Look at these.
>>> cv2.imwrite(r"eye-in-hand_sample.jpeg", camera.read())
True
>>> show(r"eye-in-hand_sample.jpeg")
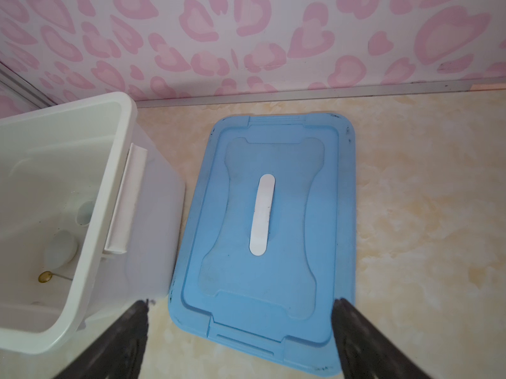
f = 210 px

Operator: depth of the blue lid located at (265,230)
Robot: 30.0 cm.
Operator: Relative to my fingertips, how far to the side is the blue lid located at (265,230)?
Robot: Right: 4.0 cm.
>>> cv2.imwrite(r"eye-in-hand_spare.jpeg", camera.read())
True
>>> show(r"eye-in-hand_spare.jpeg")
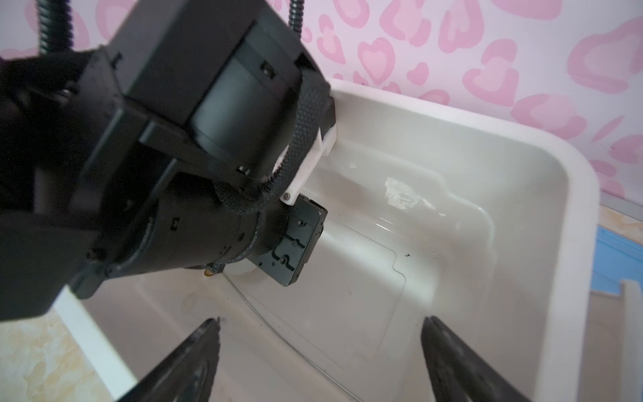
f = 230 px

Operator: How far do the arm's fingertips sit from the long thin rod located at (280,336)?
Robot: 20.3 cm.
